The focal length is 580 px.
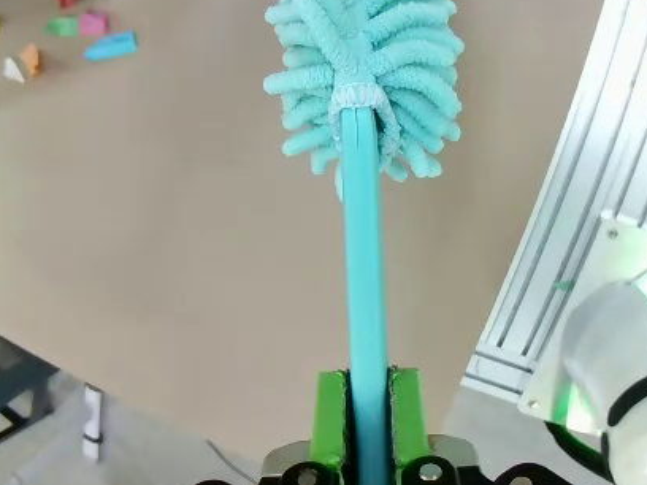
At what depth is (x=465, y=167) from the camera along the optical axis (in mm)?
426

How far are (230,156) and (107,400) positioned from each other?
5.158ft

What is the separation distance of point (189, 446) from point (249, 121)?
152.3 cm

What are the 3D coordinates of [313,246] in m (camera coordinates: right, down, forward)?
(-0.008, 0.003, 0.474)

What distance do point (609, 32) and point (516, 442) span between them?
1.221 m

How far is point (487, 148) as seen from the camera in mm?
418

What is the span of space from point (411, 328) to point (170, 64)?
301mm

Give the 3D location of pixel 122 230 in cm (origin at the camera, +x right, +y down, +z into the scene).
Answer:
(-18.6, -1.1, 51.4)

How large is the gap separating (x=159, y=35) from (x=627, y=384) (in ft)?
1.575

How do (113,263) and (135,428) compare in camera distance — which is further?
(135,428)

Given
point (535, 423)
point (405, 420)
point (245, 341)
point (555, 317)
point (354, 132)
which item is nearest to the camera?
point (405, 420)

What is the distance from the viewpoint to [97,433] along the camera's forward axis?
70.50 inches

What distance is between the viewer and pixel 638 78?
1.623 ft

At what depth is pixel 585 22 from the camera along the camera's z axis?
37.2 cm

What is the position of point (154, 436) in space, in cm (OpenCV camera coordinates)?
(-55.4, 63.5, 176.2)

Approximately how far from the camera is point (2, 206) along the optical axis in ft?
1.791

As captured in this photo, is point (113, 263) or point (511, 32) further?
point (113, 263)

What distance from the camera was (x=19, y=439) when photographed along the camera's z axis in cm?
197.7

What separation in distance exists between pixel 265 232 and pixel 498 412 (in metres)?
1.157

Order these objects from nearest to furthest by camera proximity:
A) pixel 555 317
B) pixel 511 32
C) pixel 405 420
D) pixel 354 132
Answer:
1. pixel 405 420
2. pixel 354 132
3. pixel 511 32
4. pixel 555 317

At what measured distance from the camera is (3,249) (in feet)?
1.842

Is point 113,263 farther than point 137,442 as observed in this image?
No

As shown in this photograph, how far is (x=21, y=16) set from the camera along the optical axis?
0.481 metres
